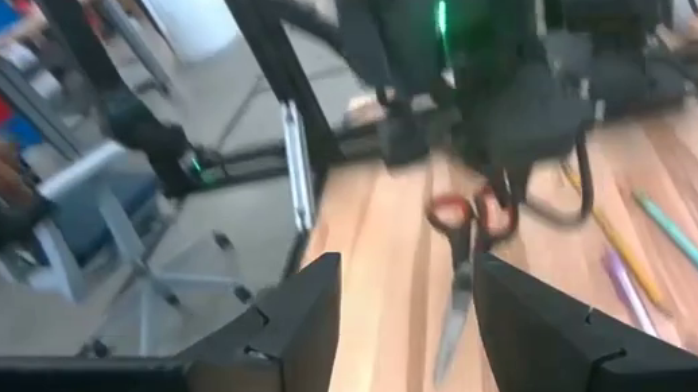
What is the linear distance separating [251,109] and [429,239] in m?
2.784

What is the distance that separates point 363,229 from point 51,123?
318.6cm

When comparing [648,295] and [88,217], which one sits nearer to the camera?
[648,295]

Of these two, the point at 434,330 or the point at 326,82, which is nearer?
the point at 434,330

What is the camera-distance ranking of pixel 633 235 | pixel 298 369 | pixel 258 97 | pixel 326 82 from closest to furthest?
pixel 298 369 < pixel 633 235 < pixel 326 82 < pixel 258 97

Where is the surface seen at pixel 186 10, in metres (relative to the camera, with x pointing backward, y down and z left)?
(-3.989, -1.688, 1.470)

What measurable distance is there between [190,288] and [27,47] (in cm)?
278.3

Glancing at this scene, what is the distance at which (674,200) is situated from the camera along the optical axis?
0.364 m

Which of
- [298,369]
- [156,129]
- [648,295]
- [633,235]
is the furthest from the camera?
[156,129]

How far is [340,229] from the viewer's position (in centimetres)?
49.7

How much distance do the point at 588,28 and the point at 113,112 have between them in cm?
56.6

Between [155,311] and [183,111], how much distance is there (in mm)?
2145

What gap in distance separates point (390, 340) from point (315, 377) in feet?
1.006

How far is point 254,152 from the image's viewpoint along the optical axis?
2.217 ft

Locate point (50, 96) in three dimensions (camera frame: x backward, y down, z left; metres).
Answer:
(-3.495, -0.785, 2.346)

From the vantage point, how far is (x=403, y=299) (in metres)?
0.395

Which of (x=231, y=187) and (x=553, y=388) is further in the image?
(x=231, y=187)

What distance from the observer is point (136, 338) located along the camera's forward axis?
174.7 centimetres

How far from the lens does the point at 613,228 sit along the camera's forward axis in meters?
0.367

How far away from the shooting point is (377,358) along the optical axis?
14.17 inches

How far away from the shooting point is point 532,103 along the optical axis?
245 mm

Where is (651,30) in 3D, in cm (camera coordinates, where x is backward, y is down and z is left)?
(-41.4, -16.4, -29.9)

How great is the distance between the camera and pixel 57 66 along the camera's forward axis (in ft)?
11.554
